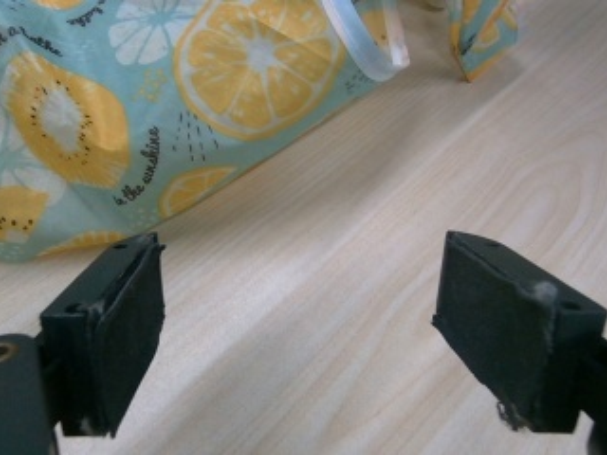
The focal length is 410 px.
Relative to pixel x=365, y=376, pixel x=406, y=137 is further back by 6.5 centimetres.
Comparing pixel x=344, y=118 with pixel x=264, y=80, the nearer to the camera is pixel x=264, y=80.
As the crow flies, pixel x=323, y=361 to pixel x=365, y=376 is 1.5 centimetres.
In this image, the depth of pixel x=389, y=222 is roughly 18.0 centimetres.
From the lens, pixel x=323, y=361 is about 14.4 centimetres away.
